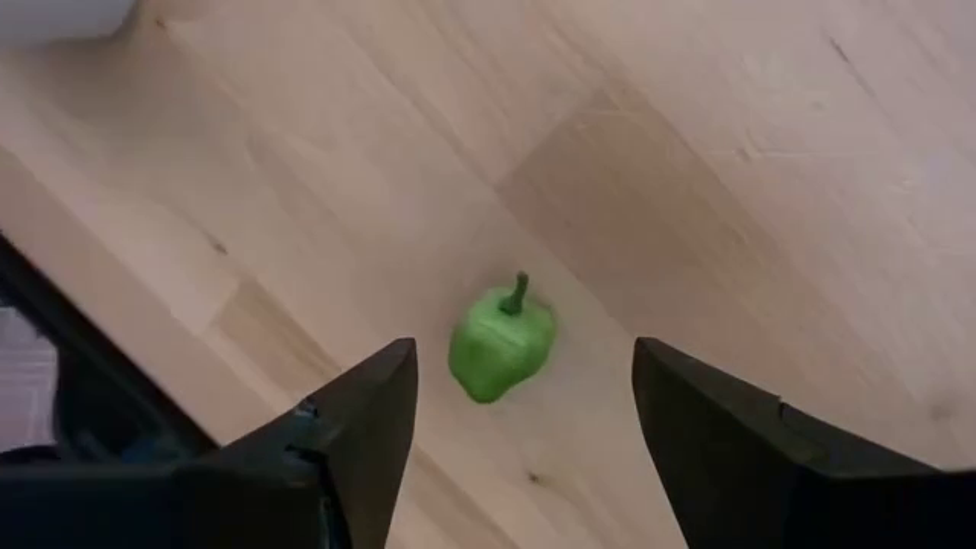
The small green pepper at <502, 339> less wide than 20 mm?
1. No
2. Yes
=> 1. No
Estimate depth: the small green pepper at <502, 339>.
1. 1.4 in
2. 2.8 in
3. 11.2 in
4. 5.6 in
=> 4. 5.6 in
